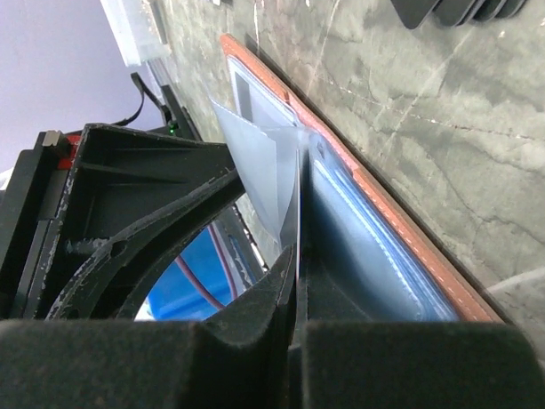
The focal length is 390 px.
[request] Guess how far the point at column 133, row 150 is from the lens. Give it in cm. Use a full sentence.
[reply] Seen from the camera, the point at column 133, row 150 lies at a depth of 21 cm.
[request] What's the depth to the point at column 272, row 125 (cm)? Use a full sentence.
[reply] The distance from the camera to the point at column 272, row 125 is 15 cm.
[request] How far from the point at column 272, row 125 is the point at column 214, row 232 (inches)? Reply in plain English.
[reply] Straight-line distance, the point at column 214, row 232 to the point at column 272, row 125: 17 in.
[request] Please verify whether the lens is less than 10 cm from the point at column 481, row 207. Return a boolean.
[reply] true
